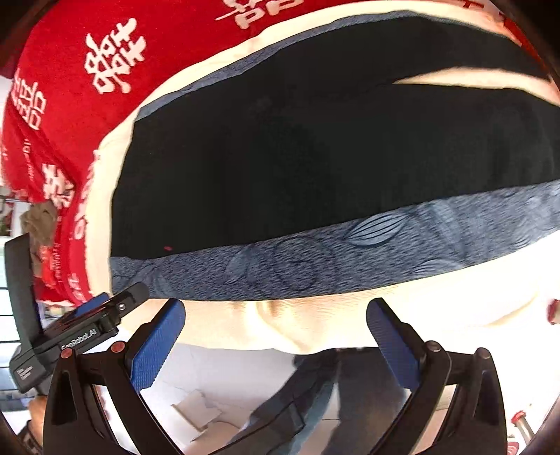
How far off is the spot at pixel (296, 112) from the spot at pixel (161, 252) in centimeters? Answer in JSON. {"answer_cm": 20.9}
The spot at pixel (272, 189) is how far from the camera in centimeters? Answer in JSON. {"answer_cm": 17.1}
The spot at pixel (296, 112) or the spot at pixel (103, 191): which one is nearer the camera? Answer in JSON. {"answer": "spot at pixel (296, 112)"}
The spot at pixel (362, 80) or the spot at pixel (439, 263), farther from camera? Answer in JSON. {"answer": "spot at pixel (362, 80)"}
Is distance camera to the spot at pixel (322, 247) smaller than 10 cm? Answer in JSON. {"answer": false}
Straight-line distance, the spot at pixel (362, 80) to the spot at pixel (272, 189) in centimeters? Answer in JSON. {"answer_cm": 14.1}
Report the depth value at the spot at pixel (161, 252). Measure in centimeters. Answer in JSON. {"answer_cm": 22.7}
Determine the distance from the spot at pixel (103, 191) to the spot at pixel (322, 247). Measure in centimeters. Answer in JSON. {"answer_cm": 47.8}
